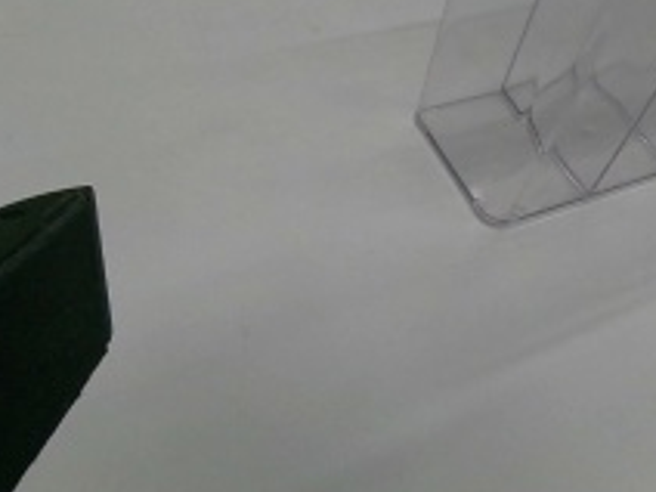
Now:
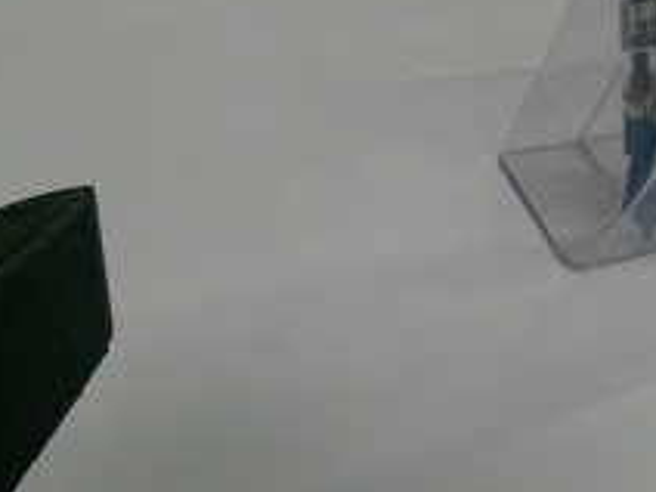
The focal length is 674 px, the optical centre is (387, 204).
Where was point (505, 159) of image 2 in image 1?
[422, 115]
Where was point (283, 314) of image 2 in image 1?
[186, 300]
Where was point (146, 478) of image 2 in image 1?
[41, 485]
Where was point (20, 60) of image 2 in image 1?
out of view
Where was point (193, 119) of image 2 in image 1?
[89, 102]
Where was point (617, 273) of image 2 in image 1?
[543, 225]
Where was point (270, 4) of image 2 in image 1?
out of view
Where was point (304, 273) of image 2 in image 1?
[209, 255]
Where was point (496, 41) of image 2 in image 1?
out of view
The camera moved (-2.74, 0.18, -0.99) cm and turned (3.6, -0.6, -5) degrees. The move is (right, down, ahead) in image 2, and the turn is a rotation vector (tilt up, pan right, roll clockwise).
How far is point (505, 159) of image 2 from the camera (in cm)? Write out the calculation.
Same point in image 1: (422, 115)
Lens distortion: small
Corrected for the turn = (422, 115) rotated by (-3.6, 0.6, 5) degrees = (435, 161)
Shift in x = 435 - 505 = -70 px
Pixels from centre = 435 - 387 = 48 px
Depth = (focal length * move right - pixels from centre * move ahead) / shift = (674 * (-2.74) - 48 * (-0.99)) / (-70) = (-1846.76 - (-47.52)) / (-70) = -1799.24 / (-70) = 25.7 cm
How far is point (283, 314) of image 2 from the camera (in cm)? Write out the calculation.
Same point in image 1: (186, 300)
Lens distortion: small
Corrected for the turn = (186, 300) rotated by (-3.6, 0.6, 5) degrees = (182, 325)
Shift in x = 182 - 283 = -101 px
Pixels from centre = 182 - 387 = -205 px
Depth = (focal length * move right - pixels from centre * move ahead) / shift = (674 * (-2.74) - (-205) * (-0.99)) / (-101) = (-1846.76 - 202.95) / (-101) = -2049.71 / (-101) = 20.3 cm
